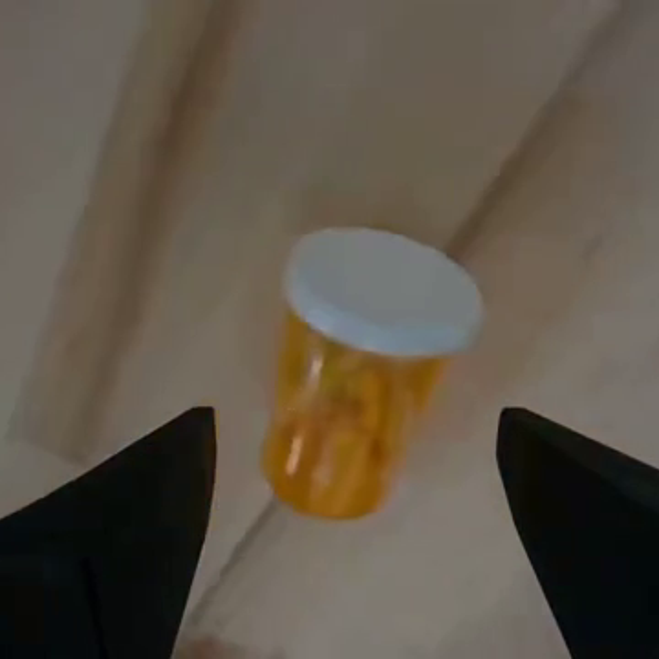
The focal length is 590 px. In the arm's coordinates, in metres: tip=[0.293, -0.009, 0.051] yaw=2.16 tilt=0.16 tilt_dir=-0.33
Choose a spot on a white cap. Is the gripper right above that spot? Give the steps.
White cap: pixel (378, 291)
Where the gripper would land: (371, 370)
Gap right in the picture ≈ 0.000 m
Gap up in the picture ≈ 0.016 m
Picture right, in the arm's axes = (cos(yaw), sin(yaw)) = (cos(2.16), sin(2.16)) = (-0.556, 0.831)
Picture up, in the arm's axes = (-sin(yaw), cos(yaw)) = (-0.831, -0.556)
Move = gap right × picture right + gap up × picture up = 0.000 × (-0.556, 0.831) + 0.016 × (-0.831, -0.556) = (-0.013, -0.009) m
Target = tip + move = (0.293, -0.009) + (-0.013, -0.009) = (0.280, -0.018) m
Length of the move = √((-0.013)² + (-0.009)²) = 0.016 m
Lined up (within 0.02 m)? 0.016 < 0.02, so yes
